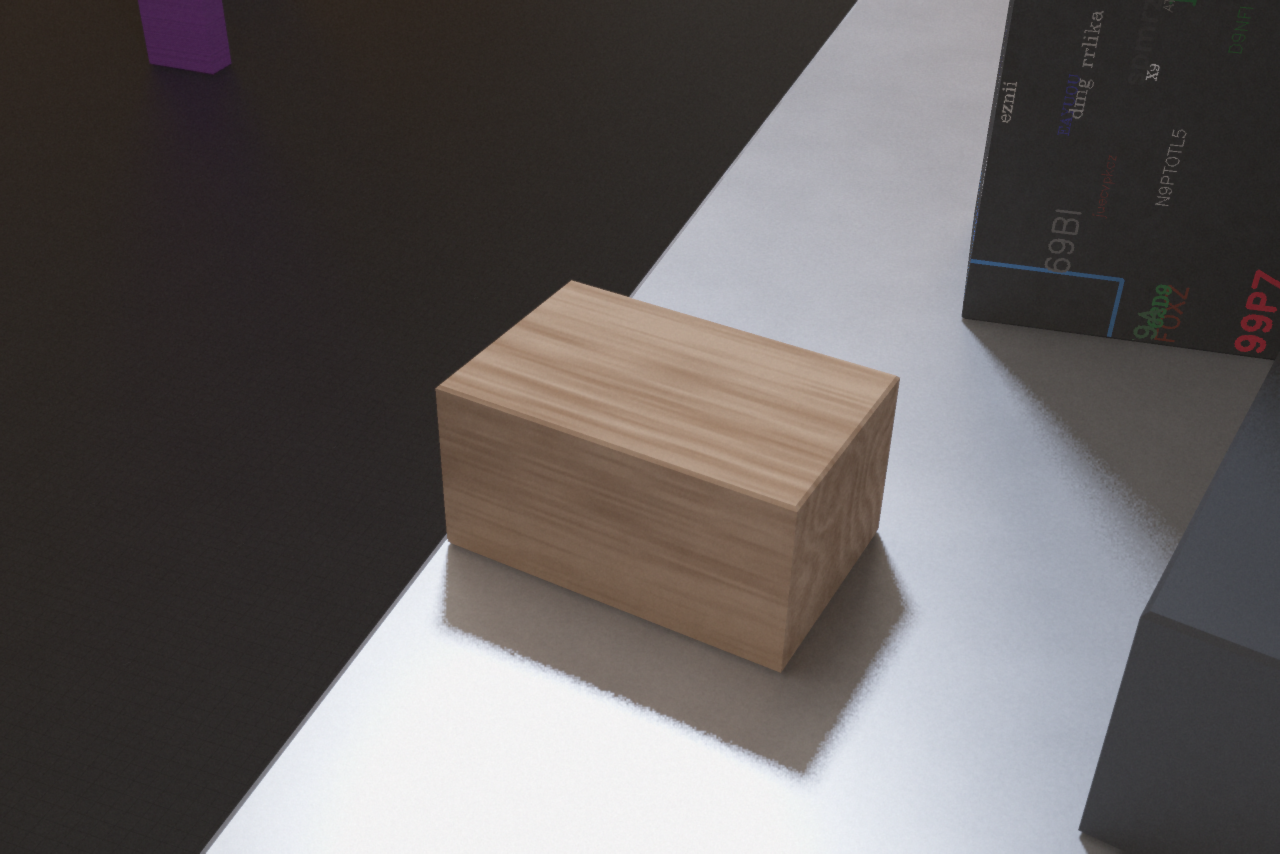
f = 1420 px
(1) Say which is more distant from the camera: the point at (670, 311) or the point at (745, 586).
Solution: The point at (670, 311).
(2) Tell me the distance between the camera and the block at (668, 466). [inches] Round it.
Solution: ~8 in.
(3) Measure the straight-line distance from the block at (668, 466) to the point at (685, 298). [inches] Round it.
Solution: ~4 in.
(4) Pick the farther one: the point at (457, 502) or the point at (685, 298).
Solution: The point at (685, 298).
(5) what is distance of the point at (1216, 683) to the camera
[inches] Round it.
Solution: ~7 in.
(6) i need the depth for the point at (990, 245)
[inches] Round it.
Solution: ~11 in.
